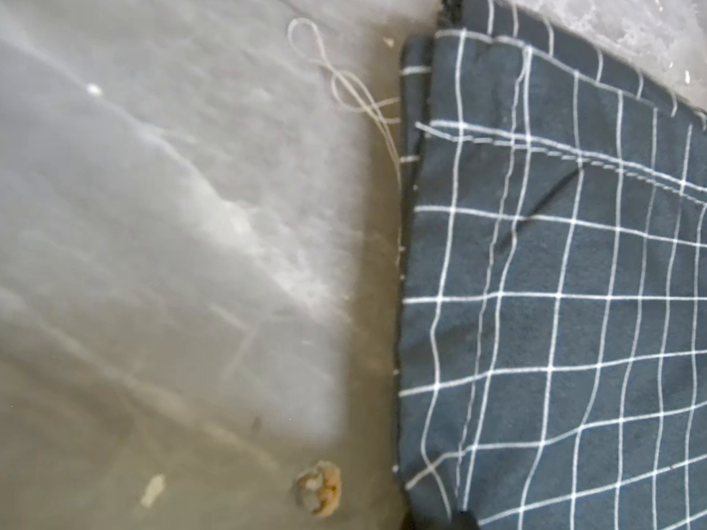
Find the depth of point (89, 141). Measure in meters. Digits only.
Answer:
0.082
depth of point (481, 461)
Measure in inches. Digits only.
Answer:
3.8
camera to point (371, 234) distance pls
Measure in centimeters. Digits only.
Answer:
9.8
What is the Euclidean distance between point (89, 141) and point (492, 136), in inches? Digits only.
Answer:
3.0
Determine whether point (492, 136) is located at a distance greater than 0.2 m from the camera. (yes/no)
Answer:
no
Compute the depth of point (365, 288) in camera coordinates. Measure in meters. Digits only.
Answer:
0.097
